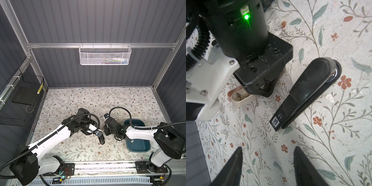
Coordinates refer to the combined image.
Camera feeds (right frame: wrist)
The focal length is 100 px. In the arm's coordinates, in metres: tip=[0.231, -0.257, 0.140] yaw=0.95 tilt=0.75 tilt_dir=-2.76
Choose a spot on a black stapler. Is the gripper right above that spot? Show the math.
Black stapler: pixel (309, 96)
Going straight down, the gripper lands at: (309, 116)
Gap right in the image ≈ 0.013 m
Gap up in the image ≈ 0.042 m
Image right, in the arm's axes = (cos(yaw), sin(yaw)) = (cos(0.95), sin(0.95)) = (0.582, 0.813)
Image up, in the arm's axes = (-sin(yaw), cos(yaw)) = (-0.813, 0.582)
Move = gap right × image right + gap up × image up = 0.013 × (0.582, 0.813) + 0.042 × (-0.813, 0.582) = (-0.027, 0.035) m
Goal = tip + move = (0.231, -0.257) + (-0.027, 0.035) = (0.204, -0.222) m
Distance to move = √((-0.027)² + 0.035²) = 0.044 m
Lined up (within 0.02 m)? 0.044 ≥ 0.02, so no
